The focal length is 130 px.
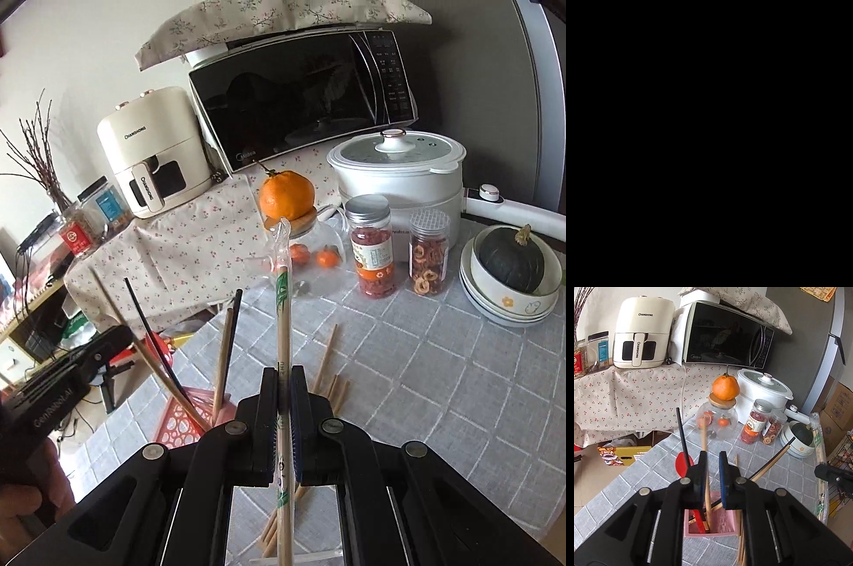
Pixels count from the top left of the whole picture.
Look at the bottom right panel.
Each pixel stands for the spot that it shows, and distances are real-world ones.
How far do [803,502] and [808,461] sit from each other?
19.7 cm

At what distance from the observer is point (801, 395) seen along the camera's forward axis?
63.7cm

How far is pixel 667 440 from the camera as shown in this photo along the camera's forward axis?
378mm

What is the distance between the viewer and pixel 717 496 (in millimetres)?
200

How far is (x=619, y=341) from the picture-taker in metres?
0.31

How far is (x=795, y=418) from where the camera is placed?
481 millimetres

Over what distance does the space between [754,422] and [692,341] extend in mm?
343

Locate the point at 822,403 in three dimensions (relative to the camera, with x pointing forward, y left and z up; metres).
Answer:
(0.835, -0.944, 0.189)

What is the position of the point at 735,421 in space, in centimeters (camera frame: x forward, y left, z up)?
(47.4, -8.1, 1.9)

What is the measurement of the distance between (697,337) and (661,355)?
161mm

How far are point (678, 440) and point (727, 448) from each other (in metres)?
0.15

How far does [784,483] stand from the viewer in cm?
33.0

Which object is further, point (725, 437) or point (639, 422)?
point (639, 422)

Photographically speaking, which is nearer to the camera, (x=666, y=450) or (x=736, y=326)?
(x=666, y=450)

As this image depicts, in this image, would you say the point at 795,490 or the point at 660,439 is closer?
the point at 795,490

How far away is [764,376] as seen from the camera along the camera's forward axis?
17.82 inches

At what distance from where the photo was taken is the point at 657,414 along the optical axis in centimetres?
52.9
